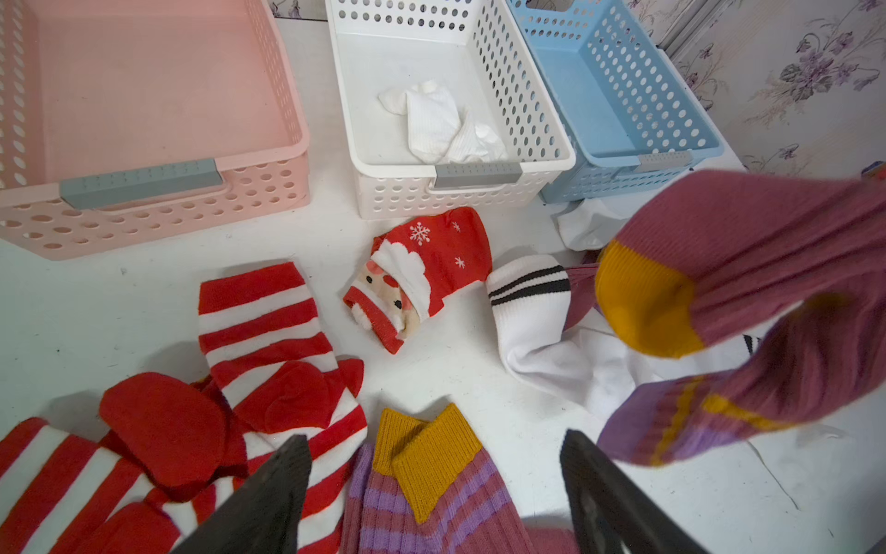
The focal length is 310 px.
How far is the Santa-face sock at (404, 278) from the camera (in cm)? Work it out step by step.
Real size ≈ 15.6 cm
Endpoints: (355, 319), (479, 218)
Size in pixels = √((479 − 355)² + (319 − 218)²) = 160 px
Distance from the camera = focal length × real size / size in pixels = 310 × 15.6 / 160 = 30.2 cm
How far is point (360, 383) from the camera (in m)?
0.248
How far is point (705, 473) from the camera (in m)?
0.298
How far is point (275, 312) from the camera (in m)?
0.249
